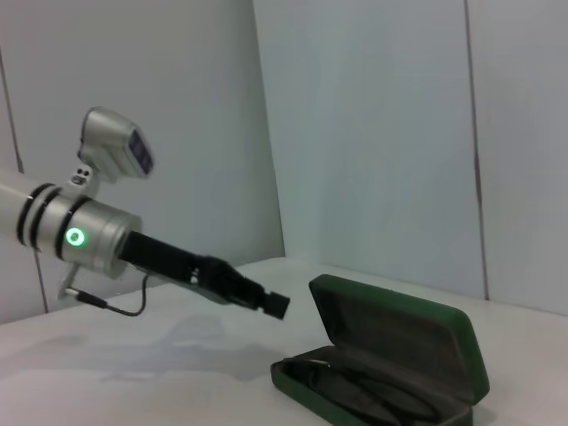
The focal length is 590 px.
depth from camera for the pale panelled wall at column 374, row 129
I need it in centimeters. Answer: I'd say 73.0 centimeters.
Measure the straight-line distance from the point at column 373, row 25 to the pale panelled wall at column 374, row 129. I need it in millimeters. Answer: approx 121 millimeters
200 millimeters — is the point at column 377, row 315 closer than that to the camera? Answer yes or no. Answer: No
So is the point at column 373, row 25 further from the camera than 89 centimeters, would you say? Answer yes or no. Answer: No
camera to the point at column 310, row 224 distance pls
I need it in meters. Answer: Its depth is about 0.888 meters.
